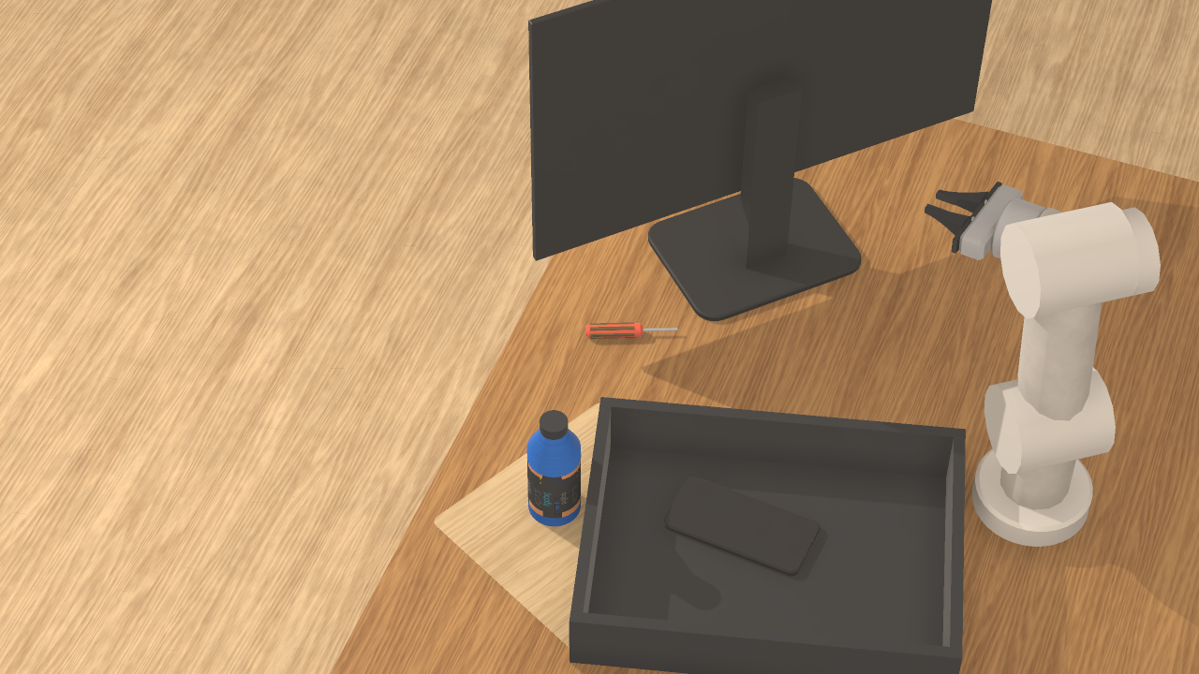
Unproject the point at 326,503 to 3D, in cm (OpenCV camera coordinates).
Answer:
(-40.9, 24.9, 370.1)

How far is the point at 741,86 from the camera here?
2.74 meters

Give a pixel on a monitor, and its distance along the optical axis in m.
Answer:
(732, 125), 2.780 m

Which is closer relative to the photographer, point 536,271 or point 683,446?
point 683,446

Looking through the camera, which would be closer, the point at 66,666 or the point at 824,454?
the point at 824,454

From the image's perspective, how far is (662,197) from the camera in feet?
9.23

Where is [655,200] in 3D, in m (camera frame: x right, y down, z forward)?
(0.063, -0.155, 2.813)

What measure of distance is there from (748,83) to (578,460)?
466 mm

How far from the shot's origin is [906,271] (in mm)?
2948

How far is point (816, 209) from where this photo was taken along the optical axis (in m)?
3.00

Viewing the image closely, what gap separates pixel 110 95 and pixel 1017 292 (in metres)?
2.23

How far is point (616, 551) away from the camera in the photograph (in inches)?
105.11

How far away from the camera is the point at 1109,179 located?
10.014 feet

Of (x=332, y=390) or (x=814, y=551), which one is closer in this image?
(x=814, y=551)

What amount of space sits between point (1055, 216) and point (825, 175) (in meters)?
0.63

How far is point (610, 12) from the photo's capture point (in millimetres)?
2565

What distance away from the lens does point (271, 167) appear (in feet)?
13.67

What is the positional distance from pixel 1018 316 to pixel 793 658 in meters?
0.59
